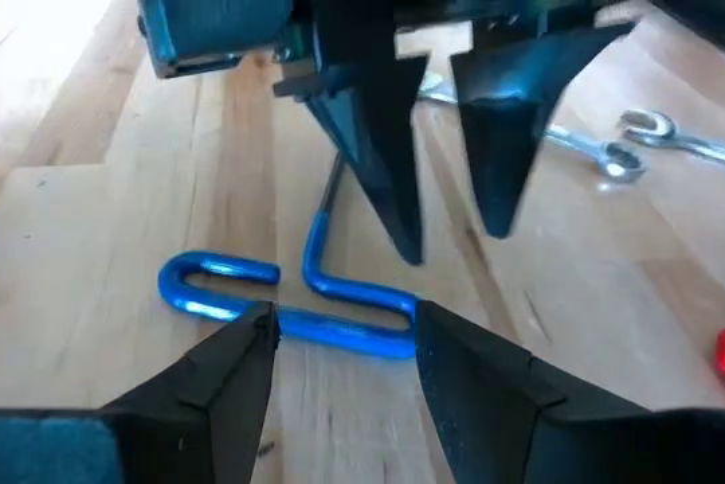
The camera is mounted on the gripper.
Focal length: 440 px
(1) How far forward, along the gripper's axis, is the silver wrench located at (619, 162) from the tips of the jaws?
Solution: 12.1 centimeters or so.
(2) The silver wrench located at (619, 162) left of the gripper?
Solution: nope
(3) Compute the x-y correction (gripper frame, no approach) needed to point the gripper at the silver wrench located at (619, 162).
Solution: It's 14.4 centimeters to the right and 2.1 centimeters up in the gripper's frame.
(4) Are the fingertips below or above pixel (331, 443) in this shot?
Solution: In the shot, the fingertips are above pixel (331, 443).
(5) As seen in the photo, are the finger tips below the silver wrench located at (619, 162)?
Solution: Yep.
